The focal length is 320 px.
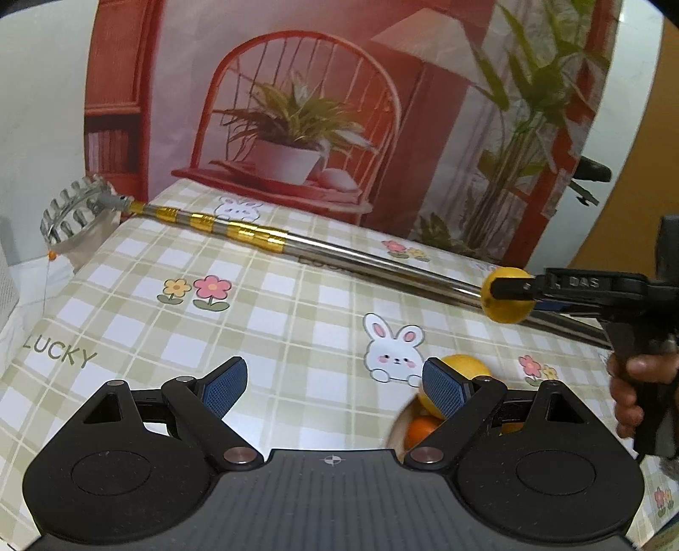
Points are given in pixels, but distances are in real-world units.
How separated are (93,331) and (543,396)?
0.331 m

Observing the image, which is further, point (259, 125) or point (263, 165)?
point (263, 165)

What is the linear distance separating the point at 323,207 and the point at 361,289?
1.200ft

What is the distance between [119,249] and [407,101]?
58.0 centimetres

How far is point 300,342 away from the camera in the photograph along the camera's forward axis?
12.02 inches

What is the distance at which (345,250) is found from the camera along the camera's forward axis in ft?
1.340

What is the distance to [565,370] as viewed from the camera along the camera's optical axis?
369 mm

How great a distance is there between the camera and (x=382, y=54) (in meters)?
0.493

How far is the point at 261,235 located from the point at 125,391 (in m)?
0.333

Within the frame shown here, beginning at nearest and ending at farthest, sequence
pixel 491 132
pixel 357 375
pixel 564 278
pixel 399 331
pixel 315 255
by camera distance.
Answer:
pixel 564 278 < pixel 357 375 < pixel 399 331 < pixel 315 255 < pixel 491 132

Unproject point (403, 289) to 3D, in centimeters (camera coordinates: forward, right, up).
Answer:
(42.0, 9.4, -0.3)

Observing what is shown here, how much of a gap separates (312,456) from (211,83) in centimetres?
67.7

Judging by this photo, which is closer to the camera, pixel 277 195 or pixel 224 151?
pixel 224 151

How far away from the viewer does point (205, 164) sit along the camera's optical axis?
62.6 centimetres

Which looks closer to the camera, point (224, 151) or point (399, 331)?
point (399, 331)

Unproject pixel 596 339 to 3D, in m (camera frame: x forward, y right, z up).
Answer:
(0.441, 0.496, -0.099)

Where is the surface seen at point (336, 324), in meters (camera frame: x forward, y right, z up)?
(0.338, 0.003, -0.040)

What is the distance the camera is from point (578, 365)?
0.387m

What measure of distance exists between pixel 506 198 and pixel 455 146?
0.662ft

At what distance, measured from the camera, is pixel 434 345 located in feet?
1.153

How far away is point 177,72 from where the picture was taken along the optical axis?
1.574ft

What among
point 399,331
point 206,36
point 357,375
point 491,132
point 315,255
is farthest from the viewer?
point 491,132

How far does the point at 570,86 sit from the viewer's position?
1.607 feet
